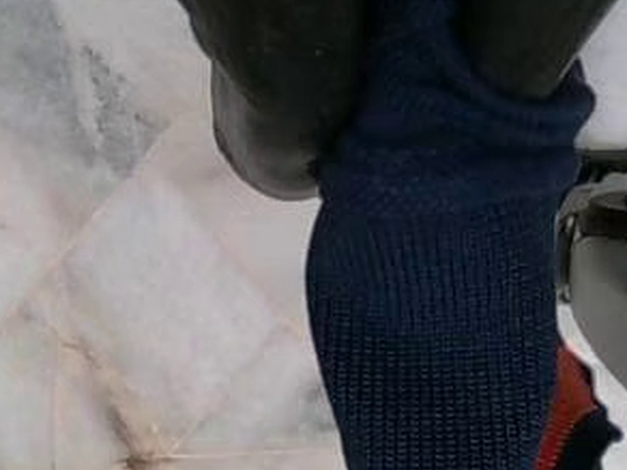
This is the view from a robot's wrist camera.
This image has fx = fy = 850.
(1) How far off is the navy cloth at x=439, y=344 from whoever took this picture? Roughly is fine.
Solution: 8 centimetres
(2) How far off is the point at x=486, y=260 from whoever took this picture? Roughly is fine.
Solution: 8 centimetres
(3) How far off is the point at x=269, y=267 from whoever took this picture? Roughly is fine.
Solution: 88 centimetres
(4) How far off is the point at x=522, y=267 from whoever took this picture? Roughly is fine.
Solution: 8 centimetres
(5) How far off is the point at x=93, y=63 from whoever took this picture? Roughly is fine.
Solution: 83 centimetres
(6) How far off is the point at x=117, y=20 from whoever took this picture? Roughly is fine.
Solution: 82 centimetres
